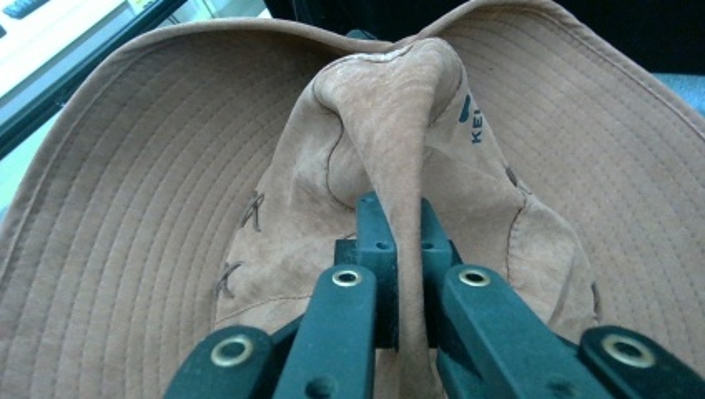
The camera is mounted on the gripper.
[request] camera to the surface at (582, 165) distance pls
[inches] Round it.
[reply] 8
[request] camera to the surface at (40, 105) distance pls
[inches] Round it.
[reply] 32
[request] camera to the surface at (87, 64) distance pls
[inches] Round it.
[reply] 34
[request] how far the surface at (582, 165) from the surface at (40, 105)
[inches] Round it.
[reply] 42
